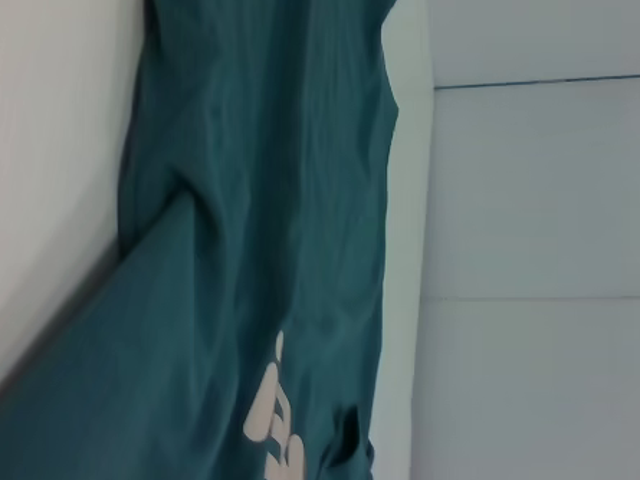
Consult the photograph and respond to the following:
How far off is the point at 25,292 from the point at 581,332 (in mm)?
1011

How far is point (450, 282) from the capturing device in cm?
121.5

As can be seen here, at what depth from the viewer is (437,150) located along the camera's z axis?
4.430ft

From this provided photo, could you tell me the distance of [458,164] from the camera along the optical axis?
1.326 m

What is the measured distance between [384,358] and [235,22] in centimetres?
49.7

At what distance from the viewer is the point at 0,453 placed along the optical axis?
7.51 inches

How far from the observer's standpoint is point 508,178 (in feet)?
4.252

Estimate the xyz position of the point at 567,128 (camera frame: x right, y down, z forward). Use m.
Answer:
(0.373, -0.168, 1.326)

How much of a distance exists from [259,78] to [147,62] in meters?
0.136

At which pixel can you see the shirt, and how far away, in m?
(217, 345), 0.307 m

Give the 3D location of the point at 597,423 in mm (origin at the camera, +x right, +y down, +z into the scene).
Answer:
(338, 224, 1062)

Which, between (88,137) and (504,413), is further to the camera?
(504,413)

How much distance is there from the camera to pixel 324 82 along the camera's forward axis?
22.29 inches

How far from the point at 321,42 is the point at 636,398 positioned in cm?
72.1

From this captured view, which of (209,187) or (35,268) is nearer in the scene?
(35,268)

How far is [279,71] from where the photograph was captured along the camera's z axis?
443 mm

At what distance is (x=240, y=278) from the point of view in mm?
378

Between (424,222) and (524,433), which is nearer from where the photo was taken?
(524,433)
